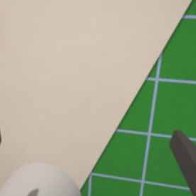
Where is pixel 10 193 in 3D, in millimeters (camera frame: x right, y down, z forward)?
(-75, 82, 182)

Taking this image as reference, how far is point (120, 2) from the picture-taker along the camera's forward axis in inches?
6.60

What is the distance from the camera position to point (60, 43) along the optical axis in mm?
182

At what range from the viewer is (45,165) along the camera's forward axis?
0.715 ft

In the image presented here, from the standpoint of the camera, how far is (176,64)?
181mm

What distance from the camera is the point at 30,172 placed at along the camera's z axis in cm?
20.6

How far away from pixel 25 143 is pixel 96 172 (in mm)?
79

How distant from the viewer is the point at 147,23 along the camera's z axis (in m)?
0.17

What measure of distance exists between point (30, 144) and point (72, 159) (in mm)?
45

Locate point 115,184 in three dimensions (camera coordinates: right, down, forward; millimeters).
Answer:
(17, 87, 223)

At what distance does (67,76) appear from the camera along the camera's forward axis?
19.0 centimetres

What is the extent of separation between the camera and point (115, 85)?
0.19 metres

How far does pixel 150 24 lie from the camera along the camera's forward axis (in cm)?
17.1

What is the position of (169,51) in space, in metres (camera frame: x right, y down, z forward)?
(0.058, -0.038, 0.179)
